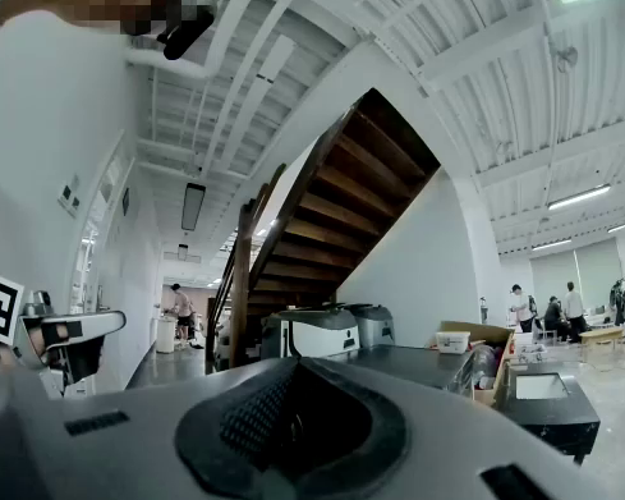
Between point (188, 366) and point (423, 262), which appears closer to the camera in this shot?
point (423, 262)

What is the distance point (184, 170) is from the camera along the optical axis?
1593 millimetres

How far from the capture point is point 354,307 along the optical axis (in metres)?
1.794

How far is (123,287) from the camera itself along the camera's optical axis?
4.588 feet

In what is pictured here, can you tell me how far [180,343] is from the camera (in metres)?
3.814

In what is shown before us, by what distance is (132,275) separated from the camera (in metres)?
1.707

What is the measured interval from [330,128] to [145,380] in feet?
11.387

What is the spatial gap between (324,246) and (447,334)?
1.552m

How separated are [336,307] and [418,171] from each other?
5.114 ft

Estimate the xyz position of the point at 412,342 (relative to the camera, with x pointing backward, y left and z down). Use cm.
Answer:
(-171.0, -101.6, 90.5)

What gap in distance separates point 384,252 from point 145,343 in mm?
4195

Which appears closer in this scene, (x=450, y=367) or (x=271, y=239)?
(x=450, y=367)

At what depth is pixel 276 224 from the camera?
171.3 centimetres

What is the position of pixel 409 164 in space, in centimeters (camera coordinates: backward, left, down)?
(-168.4, -92.2, -81.8)

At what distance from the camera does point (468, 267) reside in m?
1.518

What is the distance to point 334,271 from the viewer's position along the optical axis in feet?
8.295

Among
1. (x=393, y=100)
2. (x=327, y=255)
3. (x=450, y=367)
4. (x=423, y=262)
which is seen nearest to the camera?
(x=450, y=367)

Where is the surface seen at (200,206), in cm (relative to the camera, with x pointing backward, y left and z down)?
(-203.2, 130.2, -52.8)

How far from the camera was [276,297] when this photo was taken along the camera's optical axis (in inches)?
95.13

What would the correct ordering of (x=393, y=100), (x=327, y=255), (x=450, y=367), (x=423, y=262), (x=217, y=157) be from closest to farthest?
(x=450, y=367)
(x=393, y=100)
(x=217, y=157)
(x=423, y=262)
(x=327, y=255)

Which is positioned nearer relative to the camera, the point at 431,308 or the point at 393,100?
the point at 393,100

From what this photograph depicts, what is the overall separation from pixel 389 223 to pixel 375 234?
0.213 metres

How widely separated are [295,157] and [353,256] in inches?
53.81
